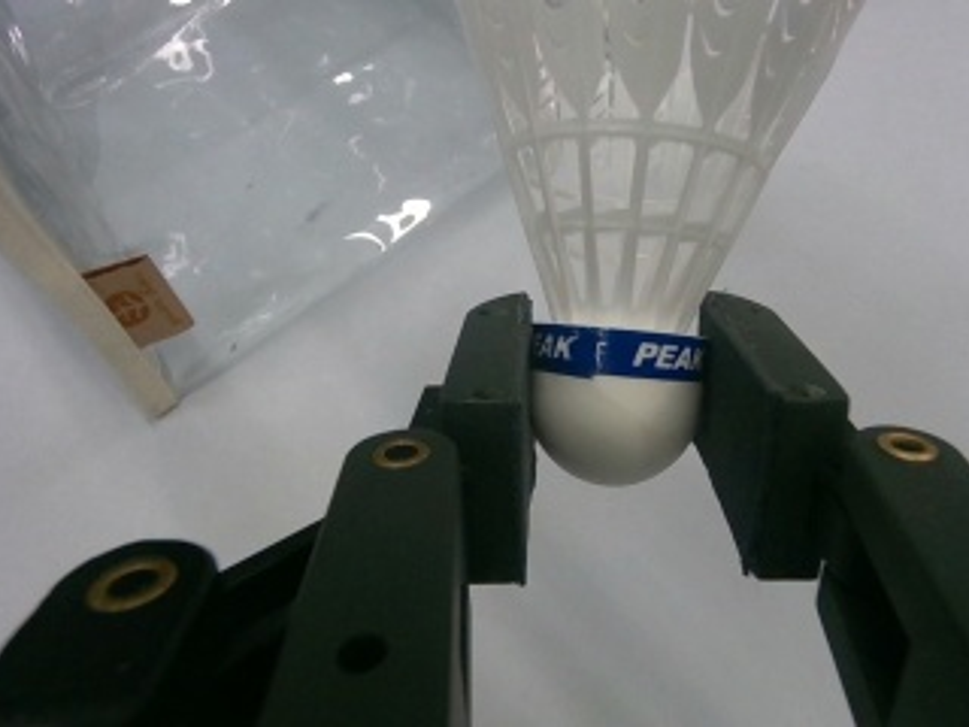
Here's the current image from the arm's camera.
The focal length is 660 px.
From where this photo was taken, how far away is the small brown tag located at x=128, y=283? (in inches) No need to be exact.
7
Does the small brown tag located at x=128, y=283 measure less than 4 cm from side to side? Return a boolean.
True
